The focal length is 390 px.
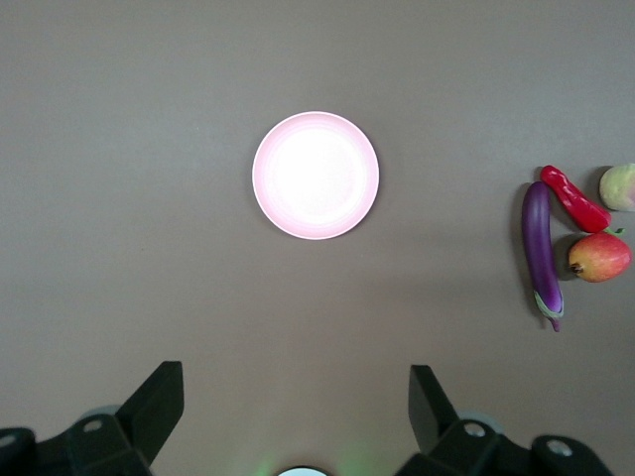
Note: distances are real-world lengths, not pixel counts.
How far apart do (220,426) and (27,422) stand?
358 mm

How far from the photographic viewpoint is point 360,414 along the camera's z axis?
2.265ft

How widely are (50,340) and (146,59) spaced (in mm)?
515

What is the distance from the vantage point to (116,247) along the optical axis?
25.64 inches

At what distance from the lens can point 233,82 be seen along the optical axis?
607 mm

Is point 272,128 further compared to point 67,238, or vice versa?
point 67,238

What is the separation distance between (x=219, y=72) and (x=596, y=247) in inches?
25.39

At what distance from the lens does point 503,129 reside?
0.61 meters

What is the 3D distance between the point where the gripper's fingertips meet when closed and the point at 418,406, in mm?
52

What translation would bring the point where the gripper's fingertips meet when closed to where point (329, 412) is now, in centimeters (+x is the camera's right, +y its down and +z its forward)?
(2.7, 24.4, 52.7)

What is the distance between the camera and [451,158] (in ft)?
2.04

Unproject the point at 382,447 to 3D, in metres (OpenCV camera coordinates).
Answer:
(0.113, 0.376, 0.700)

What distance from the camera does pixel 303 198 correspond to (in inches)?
24.64

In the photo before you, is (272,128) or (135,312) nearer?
(272,128)

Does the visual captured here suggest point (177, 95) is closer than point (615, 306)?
Yes

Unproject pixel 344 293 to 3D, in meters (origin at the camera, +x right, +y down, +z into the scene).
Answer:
(0.041, 0.087, 0.657)

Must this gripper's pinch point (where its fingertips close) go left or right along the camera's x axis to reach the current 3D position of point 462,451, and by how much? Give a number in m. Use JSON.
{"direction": "right", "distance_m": 0.046}

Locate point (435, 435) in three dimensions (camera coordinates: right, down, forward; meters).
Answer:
(0.035, 0.059, 0.117)

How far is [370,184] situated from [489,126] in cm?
21.4

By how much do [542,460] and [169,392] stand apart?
0.385ft

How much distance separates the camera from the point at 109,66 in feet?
1.99

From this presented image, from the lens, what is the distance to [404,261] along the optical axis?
25.50 inches

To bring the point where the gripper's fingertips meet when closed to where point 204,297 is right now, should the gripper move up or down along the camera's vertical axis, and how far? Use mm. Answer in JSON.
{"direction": "down", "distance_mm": 32}

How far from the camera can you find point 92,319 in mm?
672

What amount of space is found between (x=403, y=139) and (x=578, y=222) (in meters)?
0.31
